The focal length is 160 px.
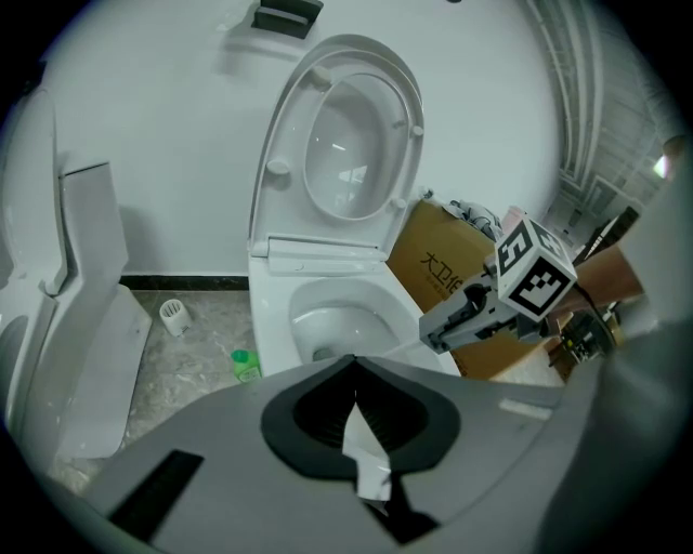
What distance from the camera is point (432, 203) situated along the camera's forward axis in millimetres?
690

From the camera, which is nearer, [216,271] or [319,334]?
[319,334]

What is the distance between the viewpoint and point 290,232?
33.4cm

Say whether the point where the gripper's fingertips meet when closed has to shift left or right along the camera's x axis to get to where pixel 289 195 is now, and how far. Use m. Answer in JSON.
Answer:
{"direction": "left", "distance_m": 0.121}

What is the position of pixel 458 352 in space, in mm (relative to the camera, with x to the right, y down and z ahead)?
(459, 320, 568)

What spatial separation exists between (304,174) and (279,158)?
0.176 feet

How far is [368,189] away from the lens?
1.328ft

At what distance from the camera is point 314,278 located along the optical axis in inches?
13.64

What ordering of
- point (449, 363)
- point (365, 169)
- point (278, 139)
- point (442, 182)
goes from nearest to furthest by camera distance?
1. point (278, 139)
2. point (449, 363)
3. point (365, 169)
4. point (442, 182)

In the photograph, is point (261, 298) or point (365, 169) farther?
point (365, 169)

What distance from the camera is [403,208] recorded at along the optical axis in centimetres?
41.6

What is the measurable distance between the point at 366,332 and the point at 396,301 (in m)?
0.14

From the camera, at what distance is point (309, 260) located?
355 mm

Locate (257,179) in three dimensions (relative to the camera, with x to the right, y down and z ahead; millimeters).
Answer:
(-161, -172, 242)

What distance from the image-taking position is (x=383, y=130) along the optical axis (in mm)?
335

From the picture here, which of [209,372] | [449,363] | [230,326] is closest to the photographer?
[449,363]

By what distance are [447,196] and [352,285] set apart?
0.83 metres

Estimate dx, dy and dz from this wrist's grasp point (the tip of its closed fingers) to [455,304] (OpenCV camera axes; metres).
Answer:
(0.151, -0.010, 0.105)

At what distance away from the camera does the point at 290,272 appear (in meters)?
0.31

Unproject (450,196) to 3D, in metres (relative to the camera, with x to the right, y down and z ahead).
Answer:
(0.598, -0.464, 0.804)

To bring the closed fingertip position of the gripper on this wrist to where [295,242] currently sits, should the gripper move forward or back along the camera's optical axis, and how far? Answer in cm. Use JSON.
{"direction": "forward", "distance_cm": 24.0}

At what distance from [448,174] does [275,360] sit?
104.1 centimetres

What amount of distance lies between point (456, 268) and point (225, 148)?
3.099 ft

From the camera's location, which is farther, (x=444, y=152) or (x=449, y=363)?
(x=444, y=152)

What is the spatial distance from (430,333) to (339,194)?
363mm

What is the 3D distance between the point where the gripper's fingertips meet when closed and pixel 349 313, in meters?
0.36

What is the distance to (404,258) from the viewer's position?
2.815 feet
